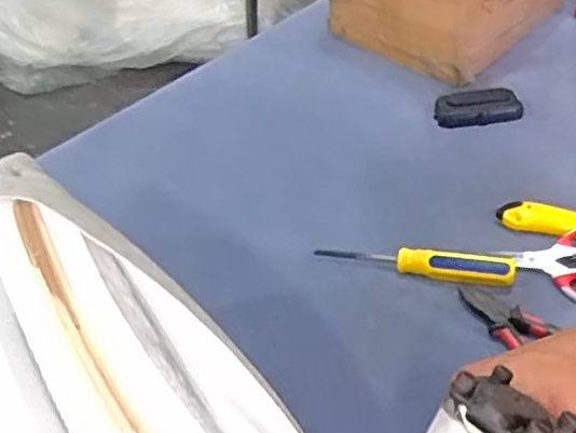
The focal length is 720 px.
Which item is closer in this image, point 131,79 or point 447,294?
point 447,294

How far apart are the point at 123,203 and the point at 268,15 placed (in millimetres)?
1505

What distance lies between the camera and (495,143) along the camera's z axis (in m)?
0.85

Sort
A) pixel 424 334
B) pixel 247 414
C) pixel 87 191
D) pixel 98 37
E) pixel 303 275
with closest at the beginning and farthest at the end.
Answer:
pixel 247 414
pixel 424 334
pixel 303 275
pixel 87 191
pixel 98 37

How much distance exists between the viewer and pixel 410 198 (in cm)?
79.3

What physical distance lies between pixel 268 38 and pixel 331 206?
39.3 centimetres

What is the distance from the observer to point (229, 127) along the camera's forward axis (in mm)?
919

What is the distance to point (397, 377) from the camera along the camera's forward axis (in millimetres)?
625

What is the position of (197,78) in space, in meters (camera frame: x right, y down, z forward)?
(-0.121, -0.193, 1.029)

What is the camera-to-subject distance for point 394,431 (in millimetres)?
587

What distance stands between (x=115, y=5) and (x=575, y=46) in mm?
1794

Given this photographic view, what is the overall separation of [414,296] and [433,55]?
39.9 cm

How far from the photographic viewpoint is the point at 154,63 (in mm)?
2577

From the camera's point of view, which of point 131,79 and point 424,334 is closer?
point 424,334

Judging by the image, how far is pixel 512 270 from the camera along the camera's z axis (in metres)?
0.66

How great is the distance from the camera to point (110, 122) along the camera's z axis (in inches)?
37.65

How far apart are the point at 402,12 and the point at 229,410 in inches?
27.22

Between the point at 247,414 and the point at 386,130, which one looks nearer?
the point at 247,414

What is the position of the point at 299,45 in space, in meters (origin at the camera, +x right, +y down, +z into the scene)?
(0.019, -0.251, 1.061)

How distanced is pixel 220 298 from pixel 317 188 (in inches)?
7.22

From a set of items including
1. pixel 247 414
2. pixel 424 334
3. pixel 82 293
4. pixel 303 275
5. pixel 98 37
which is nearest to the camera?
pixel 247 414

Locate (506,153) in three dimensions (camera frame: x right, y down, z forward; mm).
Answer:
(262, -75, 830)

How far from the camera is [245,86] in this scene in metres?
0.99
